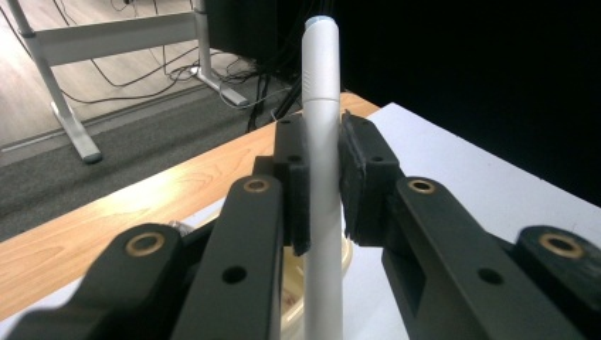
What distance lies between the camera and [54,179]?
115.3 cm

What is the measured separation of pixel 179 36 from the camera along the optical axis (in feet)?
5.150

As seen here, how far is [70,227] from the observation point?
1.035ft

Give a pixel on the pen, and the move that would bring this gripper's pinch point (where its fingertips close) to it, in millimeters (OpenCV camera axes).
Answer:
(321, 176), offset (2, 7, -4)

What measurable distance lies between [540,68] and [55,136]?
5.984 ft

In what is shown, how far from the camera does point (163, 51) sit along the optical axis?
204.5cm

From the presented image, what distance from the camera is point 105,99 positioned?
157.8cm

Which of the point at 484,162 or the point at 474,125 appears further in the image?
the point at 474,125

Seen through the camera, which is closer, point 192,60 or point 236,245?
point 236,245

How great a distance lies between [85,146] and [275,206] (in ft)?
4.785

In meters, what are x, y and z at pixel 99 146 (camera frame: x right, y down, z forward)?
(-0.862, -0.101, 1.313)

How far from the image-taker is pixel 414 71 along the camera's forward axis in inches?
47.34

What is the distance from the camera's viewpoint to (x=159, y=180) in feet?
1.241

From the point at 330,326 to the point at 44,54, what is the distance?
5.219 feet

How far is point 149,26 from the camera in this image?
4.708 feet

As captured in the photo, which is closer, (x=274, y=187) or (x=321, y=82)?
(x=274, y=187)

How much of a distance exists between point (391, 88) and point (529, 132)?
1.760ft

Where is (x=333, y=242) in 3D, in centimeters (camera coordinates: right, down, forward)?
(1.1, 2.5, 10.6)
